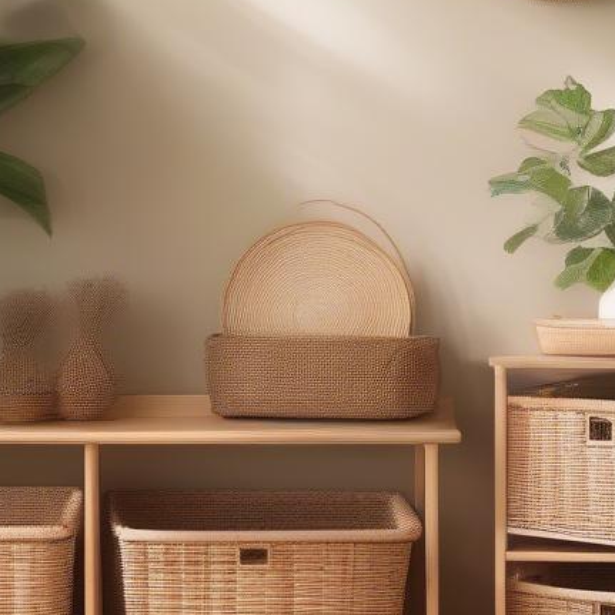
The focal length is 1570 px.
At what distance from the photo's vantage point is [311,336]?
9.62ft

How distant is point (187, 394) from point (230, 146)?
1.65 ft

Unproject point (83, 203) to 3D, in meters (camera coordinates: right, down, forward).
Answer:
(-0.45, -0.21, 3.12)

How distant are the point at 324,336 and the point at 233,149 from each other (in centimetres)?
45

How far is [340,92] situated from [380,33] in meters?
0.14

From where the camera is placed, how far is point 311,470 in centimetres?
319

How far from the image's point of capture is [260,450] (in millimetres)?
3184

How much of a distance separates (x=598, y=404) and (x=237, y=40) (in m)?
0.99

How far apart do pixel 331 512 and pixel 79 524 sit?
0.51m

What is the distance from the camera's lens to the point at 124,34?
3.08m

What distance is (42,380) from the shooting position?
113 inches

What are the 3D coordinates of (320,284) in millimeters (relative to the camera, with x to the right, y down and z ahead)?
(25, -46, 3082)

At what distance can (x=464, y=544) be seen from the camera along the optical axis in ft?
10.5

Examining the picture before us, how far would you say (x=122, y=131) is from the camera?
3104mm

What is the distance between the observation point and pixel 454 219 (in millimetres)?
3129

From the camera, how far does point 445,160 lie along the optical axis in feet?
10.2

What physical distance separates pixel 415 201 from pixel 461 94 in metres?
0.23

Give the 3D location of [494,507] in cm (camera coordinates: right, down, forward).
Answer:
(35, 37, 305)
